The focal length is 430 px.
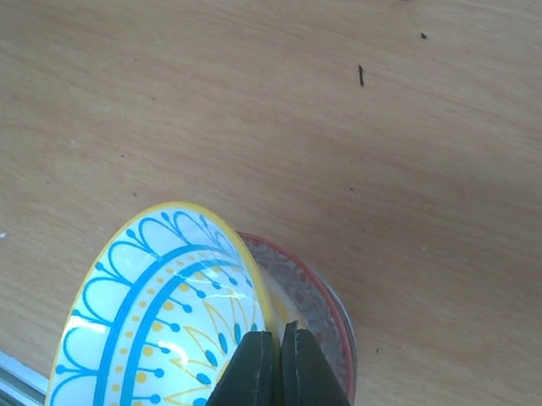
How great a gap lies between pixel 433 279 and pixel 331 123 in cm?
13.3

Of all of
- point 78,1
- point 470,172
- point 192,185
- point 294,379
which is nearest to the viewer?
point 294,379

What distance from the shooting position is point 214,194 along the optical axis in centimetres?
32.4

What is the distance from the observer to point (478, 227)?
0.292 metres

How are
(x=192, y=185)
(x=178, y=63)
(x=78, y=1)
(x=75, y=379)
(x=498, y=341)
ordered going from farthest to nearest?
(x=78, y=1) → (x=178, y=63) → (x=192, y=185) → (x=498, y=341) → (x=75, y=379)

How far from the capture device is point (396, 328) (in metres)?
0.285

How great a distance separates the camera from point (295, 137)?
0.325m

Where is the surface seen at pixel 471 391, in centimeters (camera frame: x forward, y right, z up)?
(27.0, 12.7, -11.9)

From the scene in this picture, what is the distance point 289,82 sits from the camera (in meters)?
0.336

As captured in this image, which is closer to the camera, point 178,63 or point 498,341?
point 498,341

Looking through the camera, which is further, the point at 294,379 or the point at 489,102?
the point at 489,102

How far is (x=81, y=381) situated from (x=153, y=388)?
27mm

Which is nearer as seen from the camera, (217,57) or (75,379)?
(75,379)

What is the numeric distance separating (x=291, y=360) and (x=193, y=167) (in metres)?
0.270

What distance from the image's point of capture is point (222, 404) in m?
0.061

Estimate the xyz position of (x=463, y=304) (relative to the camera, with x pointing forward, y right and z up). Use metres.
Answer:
(0.282, 0.127, -0.067)

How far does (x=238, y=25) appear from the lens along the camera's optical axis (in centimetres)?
35.4

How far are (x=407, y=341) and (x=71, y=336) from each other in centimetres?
20.6

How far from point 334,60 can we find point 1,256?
0.993 ft

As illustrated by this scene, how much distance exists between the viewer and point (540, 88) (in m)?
0.306

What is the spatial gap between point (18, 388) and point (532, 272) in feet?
1.208

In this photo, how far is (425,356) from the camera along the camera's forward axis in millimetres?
279

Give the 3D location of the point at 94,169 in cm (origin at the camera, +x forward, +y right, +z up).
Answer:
(34.4, -14.0, 2.7)
